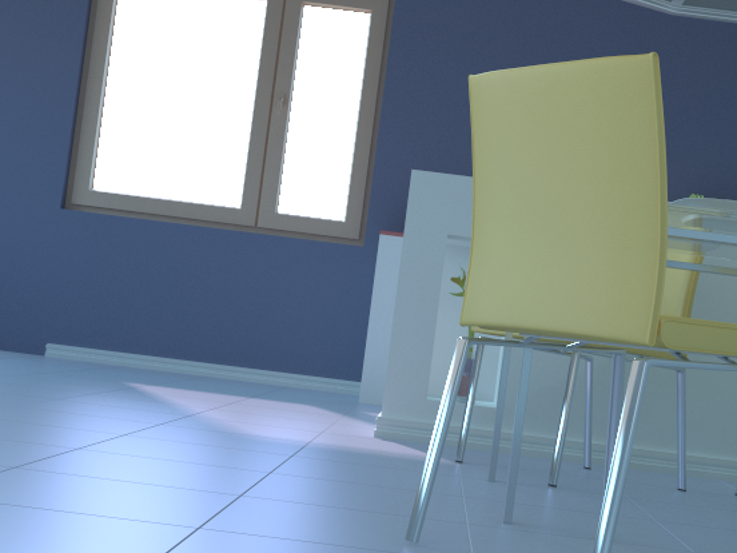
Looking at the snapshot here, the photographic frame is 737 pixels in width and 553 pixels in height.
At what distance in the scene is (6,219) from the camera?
5846 mm

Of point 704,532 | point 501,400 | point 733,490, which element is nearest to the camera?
point 704,532

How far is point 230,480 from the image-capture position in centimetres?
220

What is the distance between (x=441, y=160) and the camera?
18.8 feet

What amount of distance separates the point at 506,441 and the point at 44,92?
340 centimetres

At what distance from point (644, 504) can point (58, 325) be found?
385cm

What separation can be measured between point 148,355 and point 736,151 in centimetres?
300

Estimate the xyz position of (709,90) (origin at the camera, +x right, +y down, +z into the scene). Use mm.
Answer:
(1653, -903, 5676)

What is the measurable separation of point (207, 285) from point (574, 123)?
4325mm

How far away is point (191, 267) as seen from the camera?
5.78 meters

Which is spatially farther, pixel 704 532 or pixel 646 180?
pixel 704 532

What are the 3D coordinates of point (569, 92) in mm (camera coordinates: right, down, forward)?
(269, -245, 1579)

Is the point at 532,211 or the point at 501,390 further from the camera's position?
the point at 501,390

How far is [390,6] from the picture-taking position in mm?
5856

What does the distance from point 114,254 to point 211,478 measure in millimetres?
3763

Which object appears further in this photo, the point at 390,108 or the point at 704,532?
the point at 390,108

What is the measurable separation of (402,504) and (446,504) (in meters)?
0.11

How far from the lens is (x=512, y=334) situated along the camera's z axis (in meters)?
2.70

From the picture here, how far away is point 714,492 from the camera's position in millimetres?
3038

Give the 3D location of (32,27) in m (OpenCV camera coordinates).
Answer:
(-1.61, -1.20, 5.89)

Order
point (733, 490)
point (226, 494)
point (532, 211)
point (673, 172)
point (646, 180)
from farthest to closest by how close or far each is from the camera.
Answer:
point (673, 172)
point (733, 490)
point (226, 494)
point (532, 211)
point (646, 180)

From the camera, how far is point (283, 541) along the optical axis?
164 cm

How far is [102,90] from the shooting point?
232 inches
